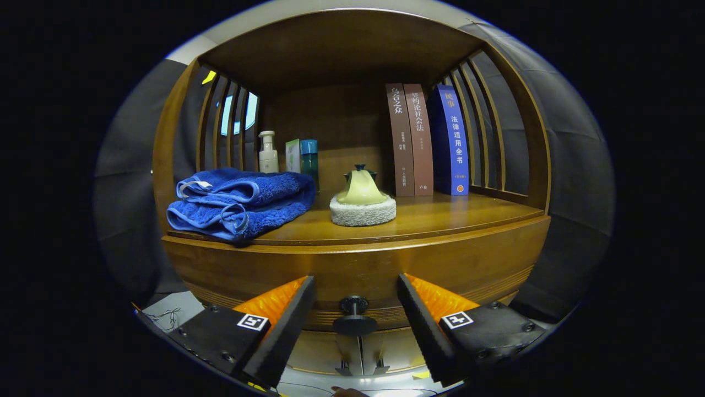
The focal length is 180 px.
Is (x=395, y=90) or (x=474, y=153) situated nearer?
(x=395, y=90)

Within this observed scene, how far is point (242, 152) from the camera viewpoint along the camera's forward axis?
35.5 cm

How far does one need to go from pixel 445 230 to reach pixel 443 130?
0.264 metres

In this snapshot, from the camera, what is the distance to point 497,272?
13.4 cm

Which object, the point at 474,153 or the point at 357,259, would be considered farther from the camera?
the point at 474,153

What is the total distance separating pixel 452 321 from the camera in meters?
0.058

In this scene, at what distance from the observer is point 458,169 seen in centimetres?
29.6

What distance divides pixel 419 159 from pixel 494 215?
18.8cm

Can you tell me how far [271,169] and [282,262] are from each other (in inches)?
11.79

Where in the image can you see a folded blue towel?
[239, 200]

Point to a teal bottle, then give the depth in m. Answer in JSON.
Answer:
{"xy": [309, 156], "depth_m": 0.354}

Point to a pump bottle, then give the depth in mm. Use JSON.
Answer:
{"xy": [268, 154], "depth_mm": 350}

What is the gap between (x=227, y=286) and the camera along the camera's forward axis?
13.2 cm

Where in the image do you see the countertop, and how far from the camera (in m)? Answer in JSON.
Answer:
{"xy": [440, 218], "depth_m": 0.181}

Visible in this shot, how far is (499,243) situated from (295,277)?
7.45 inches

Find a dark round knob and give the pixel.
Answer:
(353, 315)

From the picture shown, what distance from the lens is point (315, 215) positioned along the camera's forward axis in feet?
0.740

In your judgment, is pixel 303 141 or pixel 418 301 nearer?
pixel 418 301

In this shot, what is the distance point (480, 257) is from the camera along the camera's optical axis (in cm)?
13.1

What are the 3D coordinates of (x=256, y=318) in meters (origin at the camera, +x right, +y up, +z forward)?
(-0.049, -0.063, 0.061)

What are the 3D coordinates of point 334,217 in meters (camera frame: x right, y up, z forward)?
(-0.024, -0.014, 0.190)

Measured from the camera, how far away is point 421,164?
1.025 feet
